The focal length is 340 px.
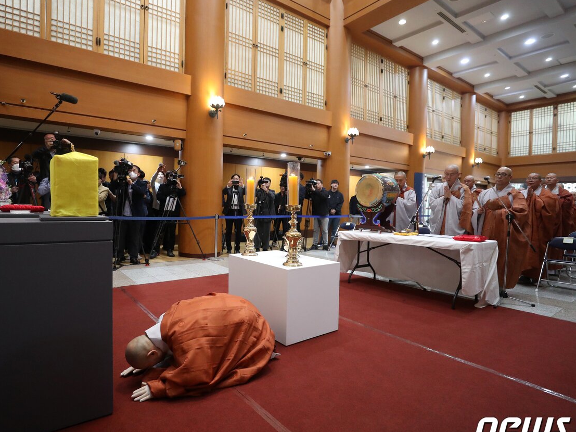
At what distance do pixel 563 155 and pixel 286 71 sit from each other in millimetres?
12978

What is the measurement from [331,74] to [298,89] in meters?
1.11

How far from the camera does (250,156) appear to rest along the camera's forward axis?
10489mm

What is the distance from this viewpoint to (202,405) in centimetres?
169

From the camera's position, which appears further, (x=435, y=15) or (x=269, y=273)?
(x=435, y=15)

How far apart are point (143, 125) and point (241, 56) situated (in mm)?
2767

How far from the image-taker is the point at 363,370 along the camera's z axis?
2.18m

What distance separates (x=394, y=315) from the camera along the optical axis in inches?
132

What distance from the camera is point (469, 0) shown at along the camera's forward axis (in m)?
8.59

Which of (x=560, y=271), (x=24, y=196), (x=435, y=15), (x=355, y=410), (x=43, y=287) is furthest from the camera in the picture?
(x=435, y=15)

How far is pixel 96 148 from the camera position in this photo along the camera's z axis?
7.71 meters

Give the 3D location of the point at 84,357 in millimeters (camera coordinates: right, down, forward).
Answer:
(-913, 632, 1442)

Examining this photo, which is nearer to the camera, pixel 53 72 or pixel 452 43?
pixel 53 72

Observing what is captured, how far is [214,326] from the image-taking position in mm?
1809

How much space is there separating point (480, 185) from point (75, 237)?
1726 centimetres

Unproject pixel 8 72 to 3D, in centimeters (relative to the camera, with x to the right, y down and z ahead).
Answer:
(-403, -207, 452)

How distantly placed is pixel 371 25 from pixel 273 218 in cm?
569

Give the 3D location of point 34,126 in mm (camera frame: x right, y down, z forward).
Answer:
(-5022, -1763, 6256)

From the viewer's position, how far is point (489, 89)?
46.2 ft

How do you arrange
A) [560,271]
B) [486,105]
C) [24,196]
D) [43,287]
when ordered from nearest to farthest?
1. [43,287]
2. [24,196]
3. [560,271]
4. [486,105]

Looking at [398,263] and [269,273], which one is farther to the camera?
[398,263]

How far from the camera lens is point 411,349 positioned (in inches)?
101

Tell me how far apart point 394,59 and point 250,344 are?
36.9ft
